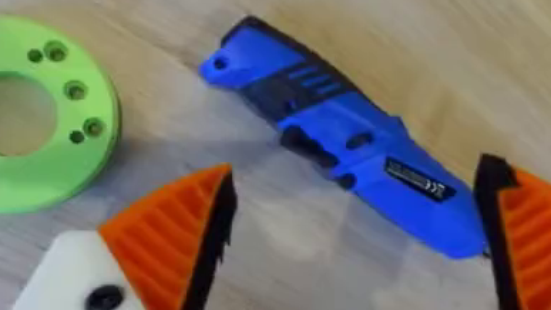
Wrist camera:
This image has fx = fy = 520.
> I'd like to know which is nearer the camera: point [471, 33] or the lime-green disc at [2, 108].
lime-green disc at [2, 108]
> Which one is deeper in the image, point [171, 39] or point [511, 296]?
point [171, 39]
> Is the separation between the utility knife at [342, 137] and the camera under 15 cm?
no
> What's the camera depth reading for point [276, 188]? (Unit: cm) Just the number.
31.0
